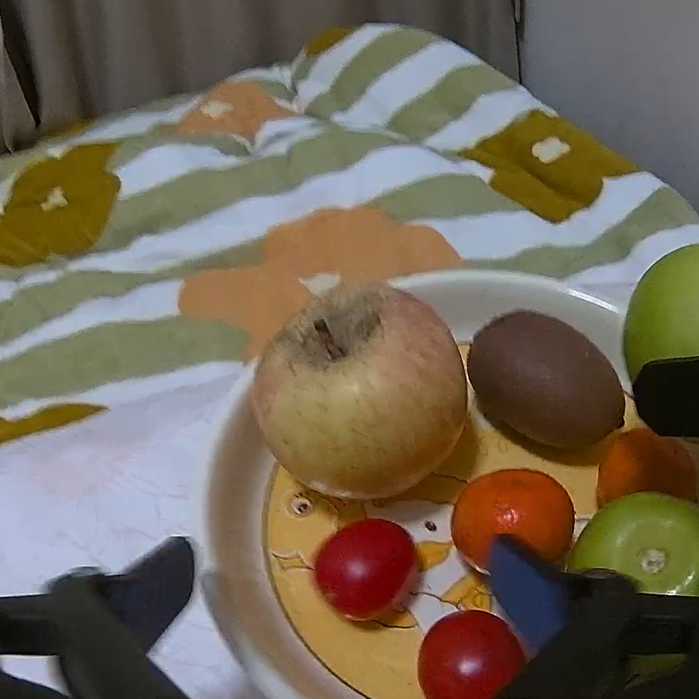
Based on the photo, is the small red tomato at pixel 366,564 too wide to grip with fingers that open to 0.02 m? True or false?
true
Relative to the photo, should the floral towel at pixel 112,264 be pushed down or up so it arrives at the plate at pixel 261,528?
down
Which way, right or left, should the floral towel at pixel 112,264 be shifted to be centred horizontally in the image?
right
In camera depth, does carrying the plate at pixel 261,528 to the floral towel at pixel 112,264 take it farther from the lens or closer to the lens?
farther
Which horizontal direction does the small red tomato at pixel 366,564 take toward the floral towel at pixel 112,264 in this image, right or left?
left
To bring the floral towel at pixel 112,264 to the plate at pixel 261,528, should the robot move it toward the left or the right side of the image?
right
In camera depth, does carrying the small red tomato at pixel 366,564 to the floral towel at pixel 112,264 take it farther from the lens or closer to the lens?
farther
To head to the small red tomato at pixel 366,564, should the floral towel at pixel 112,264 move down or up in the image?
down
